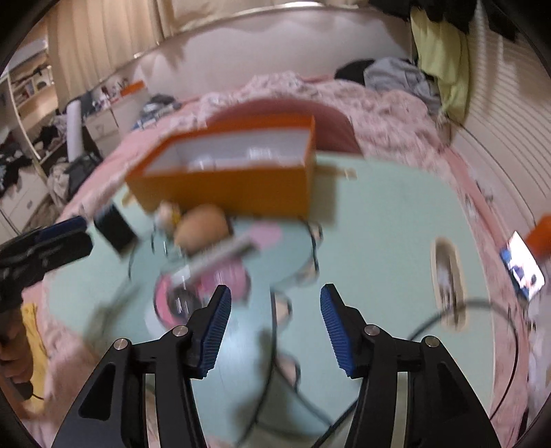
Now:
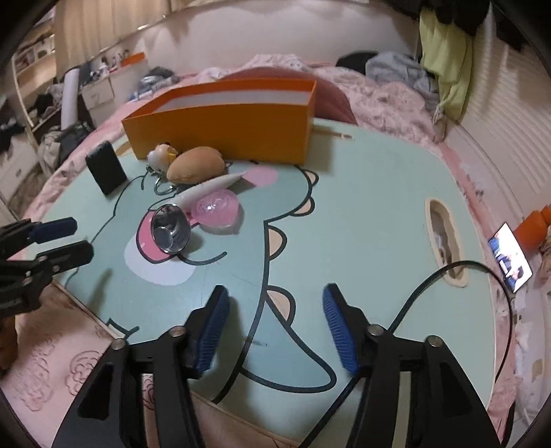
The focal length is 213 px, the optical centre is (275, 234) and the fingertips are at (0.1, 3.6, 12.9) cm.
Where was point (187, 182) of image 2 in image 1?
[194, 248]
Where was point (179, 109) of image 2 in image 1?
[177, 171]
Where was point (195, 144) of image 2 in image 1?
[197, 202]
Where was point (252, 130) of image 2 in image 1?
[253, 190]
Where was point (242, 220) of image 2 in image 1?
[249, 291]
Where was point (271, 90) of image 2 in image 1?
[270, 132]
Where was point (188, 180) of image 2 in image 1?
[195, 247]
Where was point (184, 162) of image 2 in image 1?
[189, 231]
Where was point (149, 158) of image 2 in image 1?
[155, 220]
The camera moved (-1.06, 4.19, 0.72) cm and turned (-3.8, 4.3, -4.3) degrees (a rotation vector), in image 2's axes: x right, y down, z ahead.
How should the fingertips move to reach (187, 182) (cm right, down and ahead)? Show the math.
In image 1: (194, 248)
Lens distortion: too large to triangulate
Depth by eye ≈ 17.4 cm
Right of the camera ≈ -7.8 cm
Down from the camera ≈ -4.6 cm
Offset = (right, down, depth) - fingertips = (-7.8, -4.6, 17.4) - (0.1, 3.6, 12.9) = (-7.9, -8.2, 4.5) cm
Would the fingertips close on that exact spot? no
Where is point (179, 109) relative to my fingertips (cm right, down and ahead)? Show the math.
In image 1: (177, 171)
Lens distortion: too large to triangulate
Depth by eye ≈ 17.3 cm
Right of the camera ≈ -9.7 cm
Down from the camera ≈ -12.8 cm
Offset = (right, down, depth) - fingertips = (-9.7, -12.8, 17.3) - (0.1, 3.6, 12.9) = (-9.8, -16.4, 4.4) cm
Would the fingertips close on that exact spot? no
